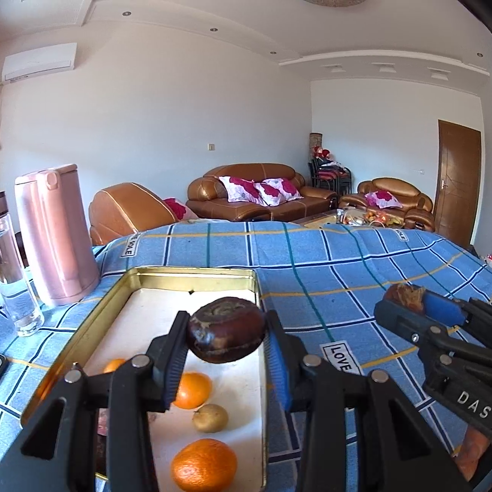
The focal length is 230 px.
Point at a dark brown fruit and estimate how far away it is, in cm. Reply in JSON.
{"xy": [226, 329], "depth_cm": 9.6}
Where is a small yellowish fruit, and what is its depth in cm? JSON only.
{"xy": [211, 418], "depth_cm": 15.0}
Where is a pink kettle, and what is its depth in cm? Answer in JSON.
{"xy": [55, 235], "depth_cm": 24.8}
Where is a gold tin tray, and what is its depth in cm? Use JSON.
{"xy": [191, 274], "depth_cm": 33.9}
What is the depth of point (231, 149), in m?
2.942
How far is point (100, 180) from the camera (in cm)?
203.4
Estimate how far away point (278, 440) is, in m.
0.149
